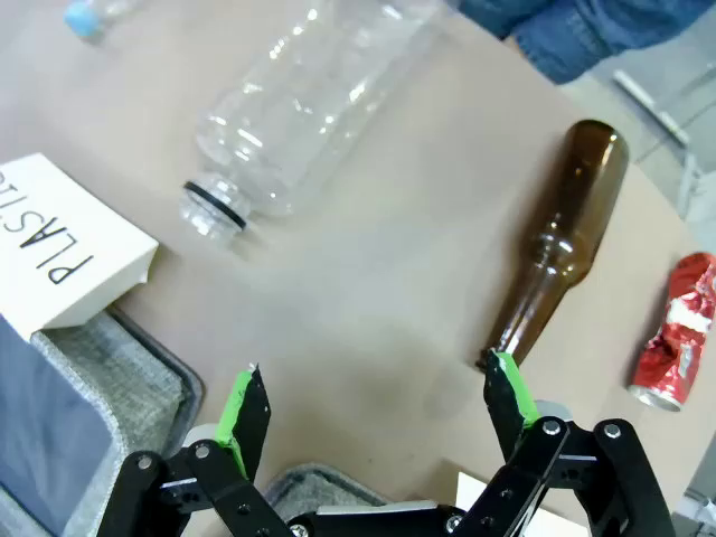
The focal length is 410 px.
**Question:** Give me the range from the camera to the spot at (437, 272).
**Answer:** Estimated at 10.3 inches.

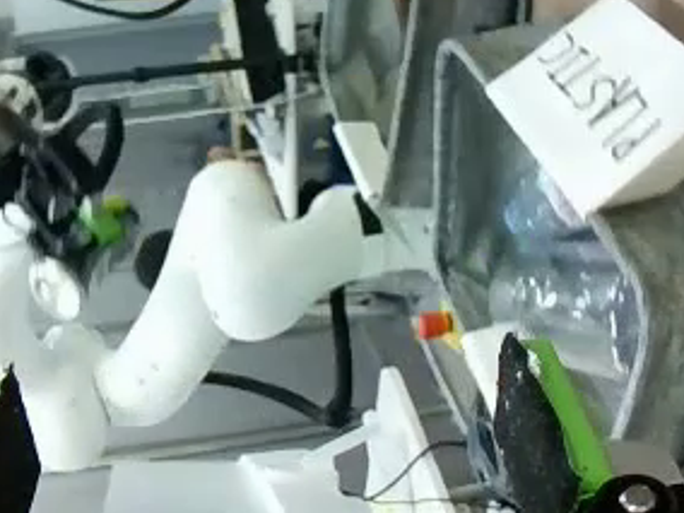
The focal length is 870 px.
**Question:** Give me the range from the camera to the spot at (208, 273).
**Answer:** Estimated at 36.9 inches.

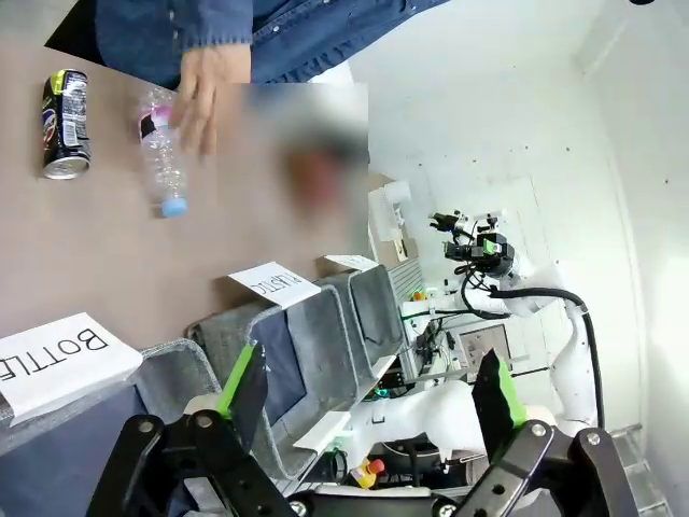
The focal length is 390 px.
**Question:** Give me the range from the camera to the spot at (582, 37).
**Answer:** Estimated at 98.3 inches.

